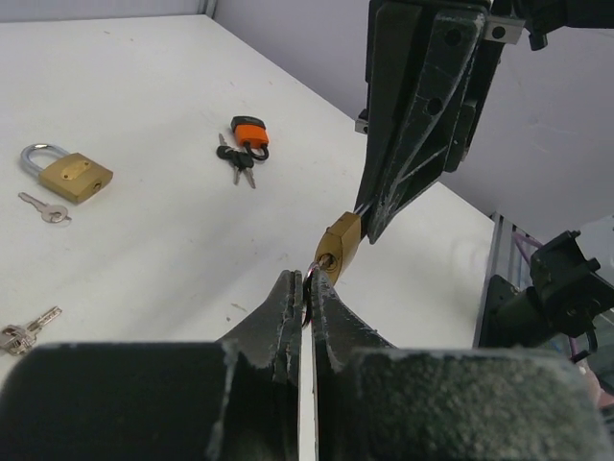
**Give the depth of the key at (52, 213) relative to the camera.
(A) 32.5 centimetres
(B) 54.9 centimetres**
(A)

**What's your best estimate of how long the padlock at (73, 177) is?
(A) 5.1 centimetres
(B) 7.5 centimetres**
(B)

